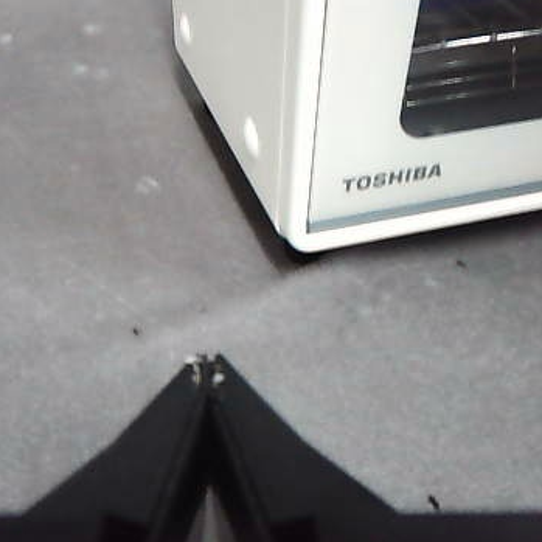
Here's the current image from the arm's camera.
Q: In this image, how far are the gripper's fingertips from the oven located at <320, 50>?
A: 13.8 cm
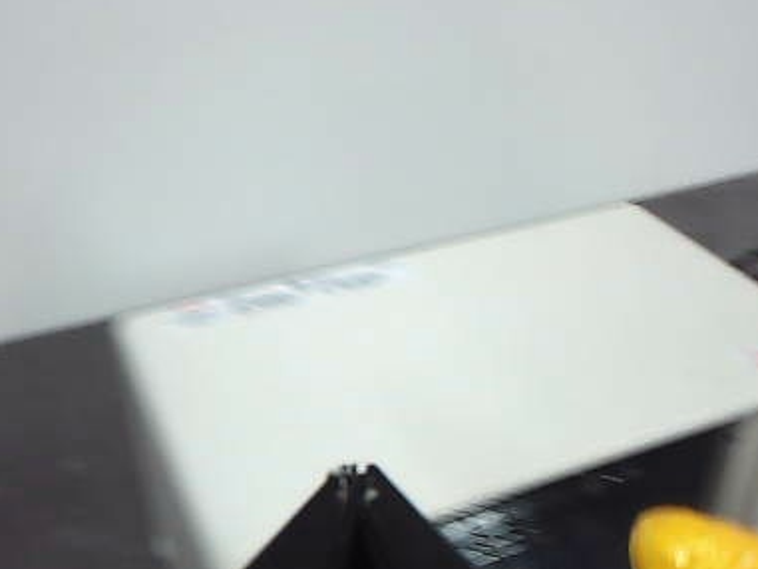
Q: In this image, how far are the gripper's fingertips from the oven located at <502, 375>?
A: 34.4 cm
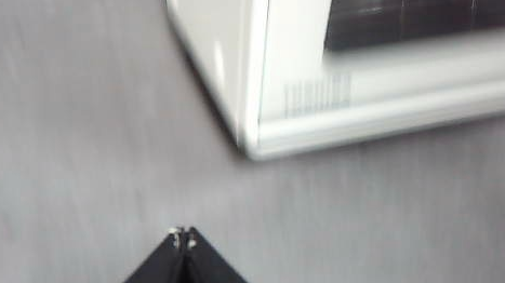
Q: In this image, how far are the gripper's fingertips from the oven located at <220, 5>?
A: 18.6 cm
